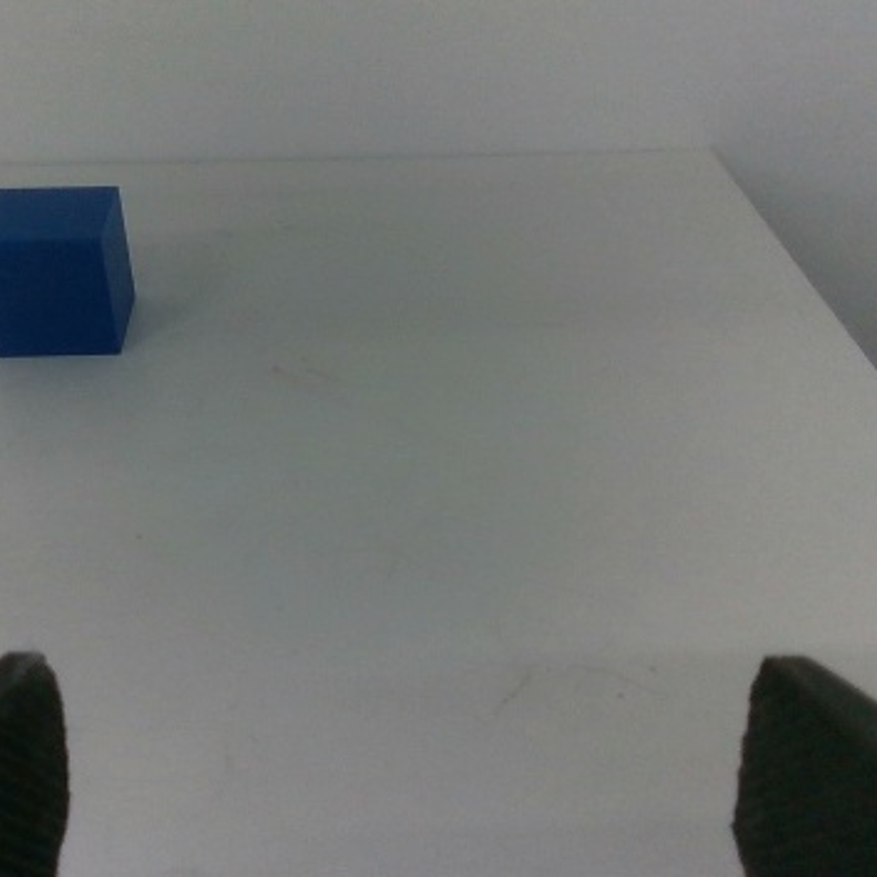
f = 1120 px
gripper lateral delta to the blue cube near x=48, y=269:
Left 0.123 m
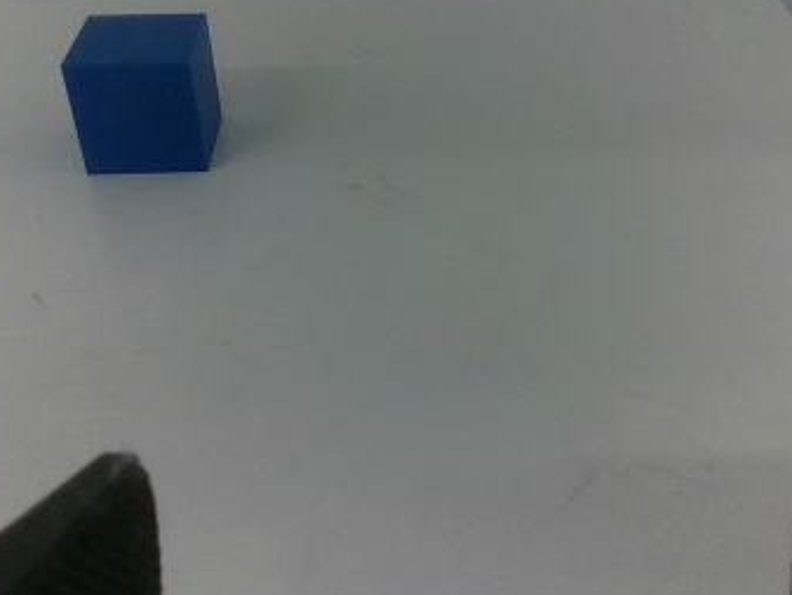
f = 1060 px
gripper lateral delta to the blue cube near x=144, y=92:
Left 0.122 m
